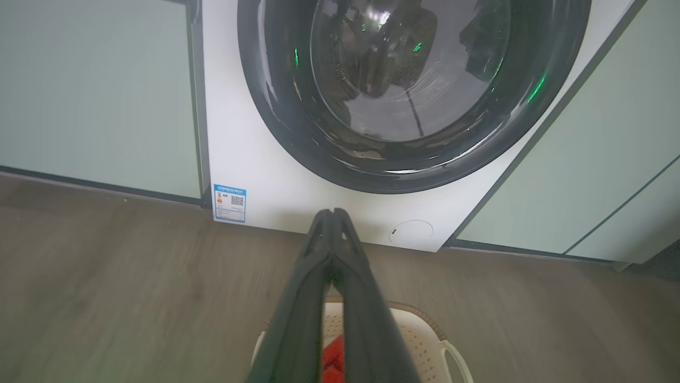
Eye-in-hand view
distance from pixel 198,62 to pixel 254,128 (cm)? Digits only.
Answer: 13.0
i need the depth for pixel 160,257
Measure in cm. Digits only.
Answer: 55.3
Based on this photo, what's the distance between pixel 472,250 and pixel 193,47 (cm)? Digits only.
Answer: 88.5
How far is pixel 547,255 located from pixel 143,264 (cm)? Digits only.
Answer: 112.7
